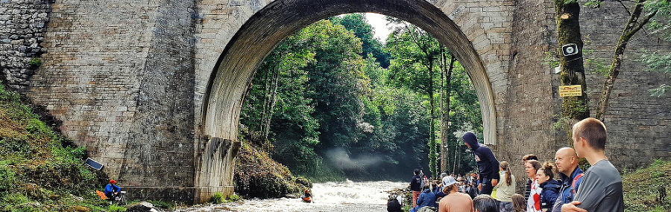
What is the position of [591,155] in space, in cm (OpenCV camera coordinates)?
(144, 28, 277)

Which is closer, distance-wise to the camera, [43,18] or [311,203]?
[43,18]

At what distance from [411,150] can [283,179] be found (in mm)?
33480

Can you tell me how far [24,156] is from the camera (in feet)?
36.7

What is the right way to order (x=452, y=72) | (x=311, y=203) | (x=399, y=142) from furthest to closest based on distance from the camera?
(x=399, y=142) → (x=452, y=72) → (x=311, y=203)

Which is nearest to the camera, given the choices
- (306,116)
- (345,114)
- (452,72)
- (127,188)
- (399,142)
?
(127,188)

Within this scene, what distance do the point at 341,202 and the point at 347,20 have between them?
47155 millimetres

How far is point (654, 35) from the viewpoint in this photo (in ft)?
36.0

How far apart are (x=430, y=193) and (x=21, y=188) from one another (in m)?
7.62

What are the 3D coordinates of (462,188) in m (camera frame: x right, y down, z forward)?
(3.07, 2.00, 11.90)

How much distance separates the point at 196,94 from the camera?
522 inches

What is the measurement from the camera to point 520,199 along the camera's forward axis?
460 cm

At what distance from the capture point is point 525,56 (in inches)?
445

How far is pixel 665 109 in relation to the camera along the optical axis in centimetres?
1056

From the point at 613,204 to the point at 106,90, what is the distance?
1305cm

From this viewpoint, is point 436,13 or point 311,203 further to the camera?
point 311,203

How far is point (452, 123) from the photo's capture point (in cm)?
3172

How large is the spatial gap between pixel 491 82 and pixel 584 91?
4.81 metres

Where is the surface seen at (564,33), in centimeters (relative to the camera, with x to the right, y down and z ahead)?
(341, -108, 733)

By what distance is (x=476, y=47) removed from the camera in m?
12.1

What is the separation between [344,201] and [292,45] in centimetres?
1036

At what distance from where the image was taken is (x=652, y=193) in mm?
8422

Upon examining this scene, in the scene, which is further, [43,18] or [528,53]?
[43,18]
